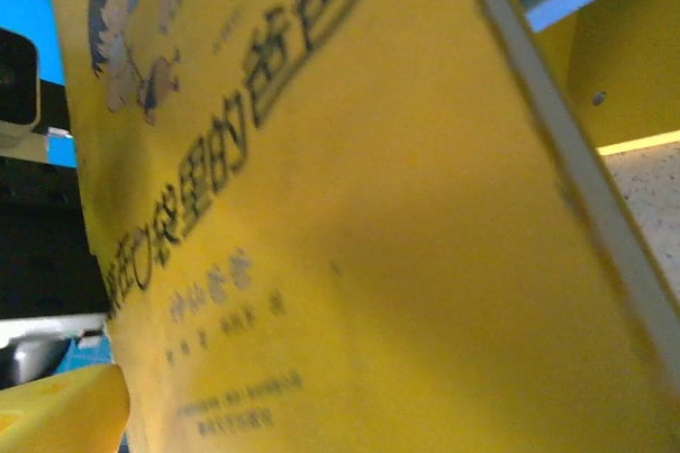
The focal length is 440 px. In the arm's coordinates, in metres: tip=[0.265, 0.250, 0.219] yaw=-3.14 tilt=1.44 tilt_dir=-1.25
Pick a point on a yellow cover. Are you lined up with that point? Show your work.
Yellow cover: at (363, 283)
Going straight down, the gripper lands at: (335, 387)
Gap right in the picture ~ 0.041 m
Gap up in the picture ~ -0.005 m, after correcting for the viewing angle (in raw pixels, the point is above the landing spot)
Picture right, in the arm's axes = (cos(yaw), sin(yaw)) = (cos(-3.14), sin(-3.14)) = (-1.000, -0.002)
Picture up, in the arm's axes = (-sin(yaw), cos(yaw)) = (0.002, -1.000)
Move = gap right * picture right + gap up * picture up = 0.041 * (-1.000, -0.002) + (-0.005) * (0.002, -1.000) = (-0.041, 0.005) m
Goal = tip + move = (0.265, 0.250) + (-0.041, 0.005) = (0.224, 0.255) m
Distance to move = sqrt((-0.041)**2 + 0.005**2) = 0.041 m
Lined up (within 0.02 m)? 0.041 >= 0.02, so no
